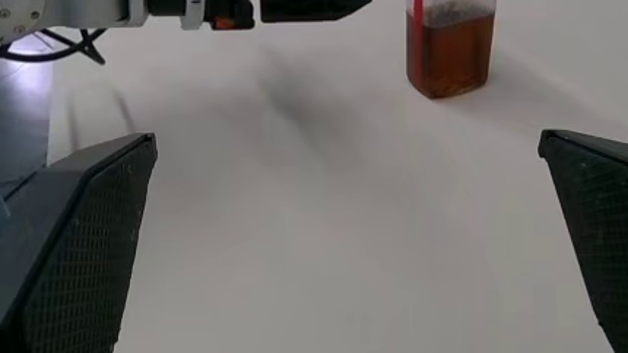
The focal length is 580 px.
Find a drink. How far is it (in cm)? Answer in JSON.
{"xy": [447, 48], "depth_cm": 40.3}
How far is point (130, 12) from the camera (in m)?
0.361
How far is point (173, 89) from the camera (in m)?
0.467
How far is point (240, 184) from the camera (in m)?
0.361
